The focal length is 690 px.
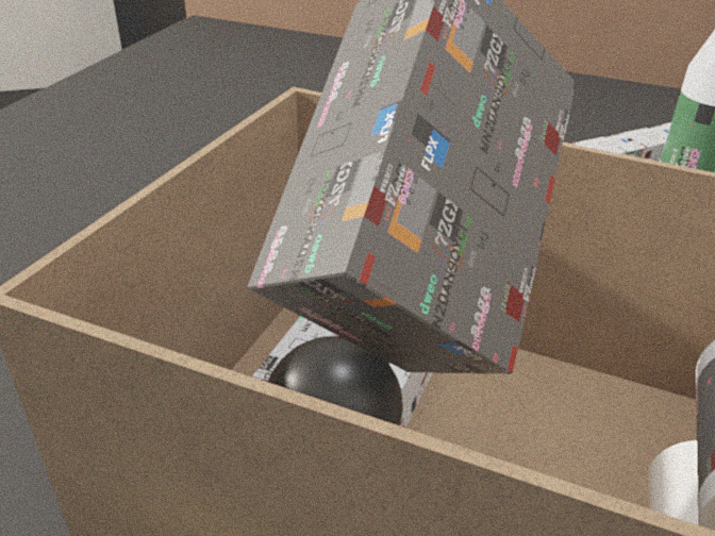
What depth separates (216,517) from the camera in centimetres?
30.6

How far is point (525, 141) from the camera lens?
0.308m

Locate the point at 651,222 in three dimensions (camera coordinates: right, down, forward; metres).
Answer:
(0.182, -0.028, 0.420)

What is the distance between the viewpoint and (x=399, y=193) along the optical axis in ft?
0.839

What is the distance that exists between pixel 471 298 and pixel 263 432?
3.75 inches

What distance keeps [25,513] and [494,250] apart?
305mm

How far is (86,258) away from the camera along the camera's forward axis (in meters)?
0.328

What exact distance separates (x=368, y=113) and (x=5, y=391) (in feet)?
1.125

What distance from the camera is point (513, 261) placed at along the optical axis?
11.60 inches

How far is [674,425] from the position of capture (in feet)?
1.492

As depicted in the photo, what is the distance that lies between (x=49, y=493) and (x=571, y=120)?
721mm

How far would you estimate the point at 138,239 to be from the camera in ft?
1.179

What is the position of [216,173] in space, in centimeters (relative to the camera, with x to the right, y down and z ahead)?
(-8.2, -5.5, 41.0)

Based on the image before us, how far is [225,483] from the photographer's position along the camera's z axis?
0.946ft

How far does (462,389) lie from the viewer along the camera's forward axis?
1.573ft

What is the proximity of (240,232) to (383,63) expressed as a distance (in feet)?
0.650

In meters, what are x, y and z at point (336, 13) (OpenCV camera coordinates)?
(-0.032, -0.402, 1.098)
